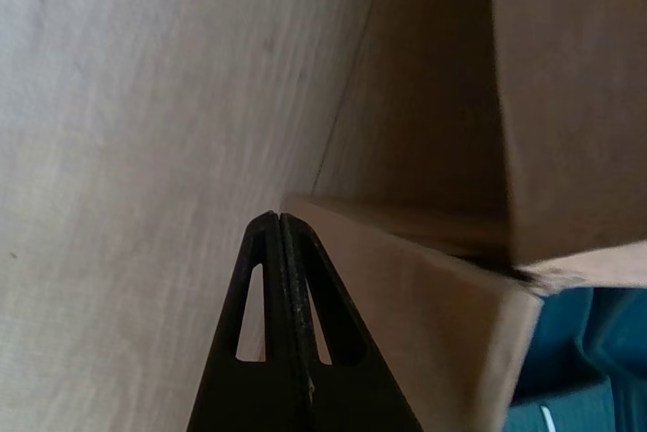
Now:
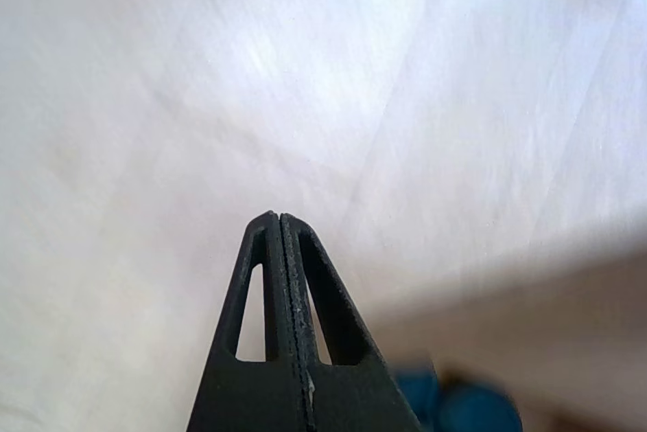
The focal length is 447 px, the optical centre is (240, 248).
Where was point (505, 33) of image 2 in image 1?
out of view
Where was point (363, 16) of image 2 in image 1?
out of view
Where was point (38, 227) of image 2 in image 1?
out of view
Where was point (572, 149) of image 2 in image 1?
out of view
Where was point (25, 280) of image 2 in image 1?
out of view
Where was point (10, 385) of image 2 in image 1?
out of view
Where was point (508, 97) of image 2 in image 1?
out of view
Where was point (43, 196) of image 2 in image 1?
out of view
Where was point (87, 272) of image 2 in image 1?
out of view
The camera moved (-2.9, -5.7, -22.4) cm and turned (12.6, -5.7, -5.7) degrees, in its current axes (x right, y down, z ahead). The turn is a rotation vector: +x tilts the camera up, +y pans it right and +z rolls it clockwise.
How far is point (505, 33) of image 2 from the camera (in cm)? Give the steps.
Same point in image 1: out of view, so can't triangulate
Estimated depth ≈ 47.3 cm
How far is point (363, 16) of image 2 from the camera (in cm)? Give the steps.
Same point in image 1: out of view, so can't triangulate
Estimated depth ≈ 43.7 cm
